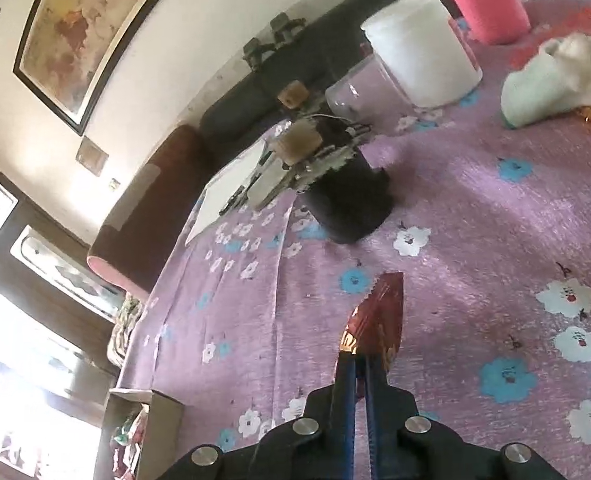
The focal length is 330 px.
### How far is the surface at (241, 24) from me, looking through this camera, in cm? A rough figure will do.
135 cm

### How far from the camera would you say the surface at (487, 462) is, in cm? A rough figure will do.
5 cm

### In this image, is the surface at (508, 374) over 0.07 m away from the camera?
yes

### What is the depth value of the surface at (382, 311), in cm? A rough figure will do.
12 cm

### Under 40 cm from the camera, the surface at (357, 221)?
yes

